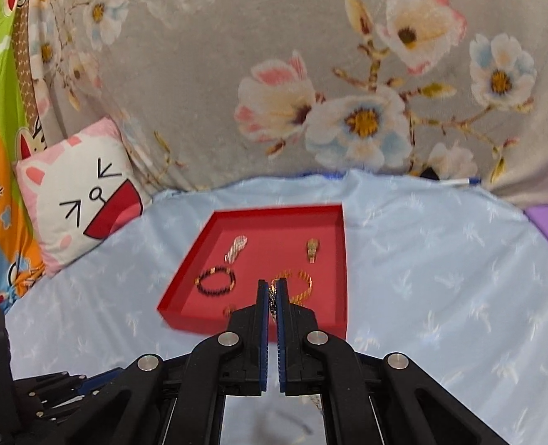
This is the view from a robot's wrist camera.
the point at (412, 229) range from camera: 15.2 inches
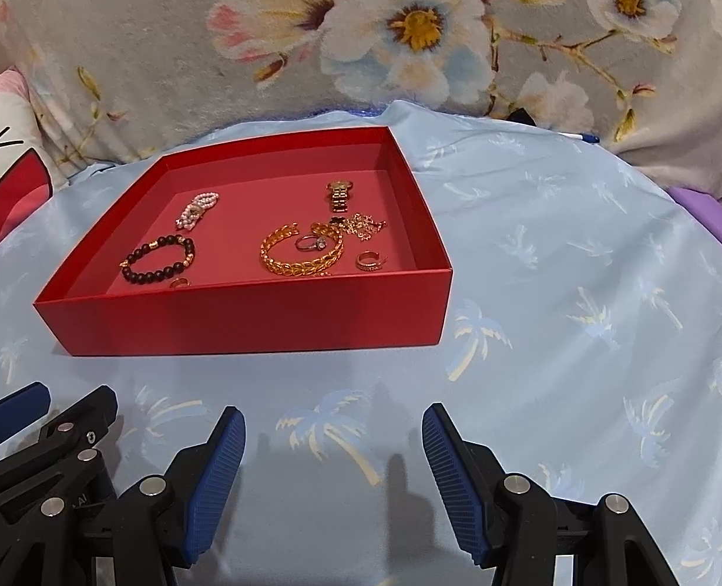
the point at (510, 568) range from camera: 1.9 inches
